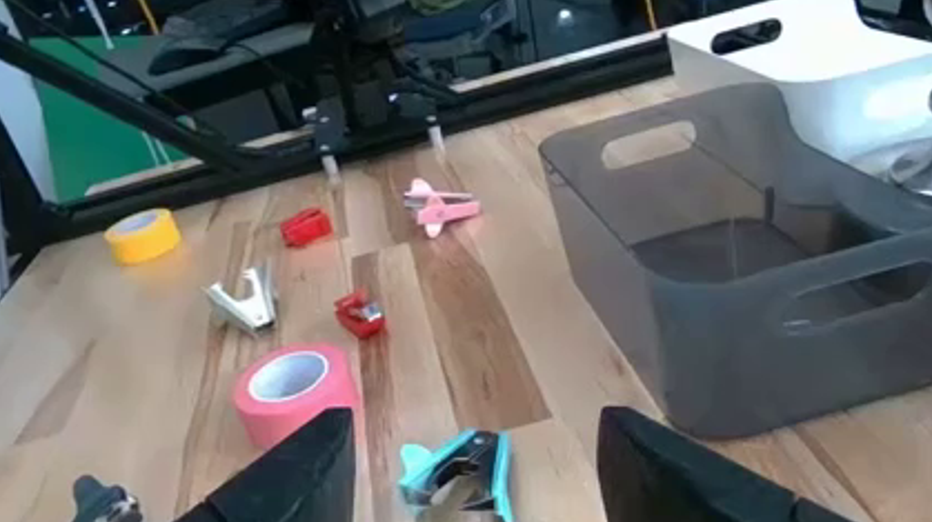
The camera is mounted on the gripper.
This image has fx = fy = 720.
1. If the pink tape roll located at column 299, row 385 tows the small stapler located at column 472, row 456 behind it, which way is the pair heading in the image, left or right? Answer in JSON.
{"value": "left"}
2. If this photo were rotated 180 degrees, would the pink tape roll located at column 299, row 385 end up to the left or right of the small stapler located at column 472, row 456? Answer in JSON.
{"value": "right"}
